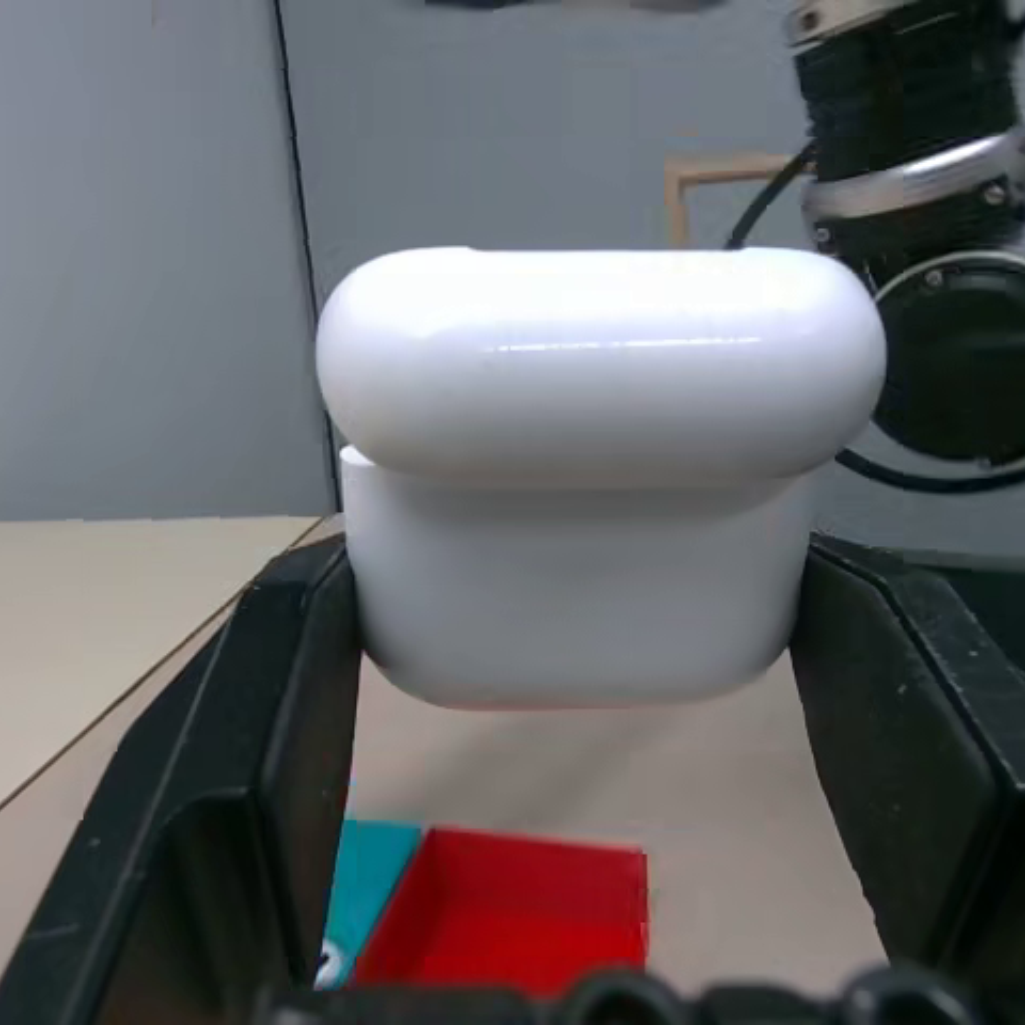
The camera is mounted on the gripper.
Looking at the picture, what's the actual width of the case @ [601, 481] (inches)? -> 1.8 inches
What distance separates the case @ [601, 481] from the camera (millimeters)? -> 75 millimeters
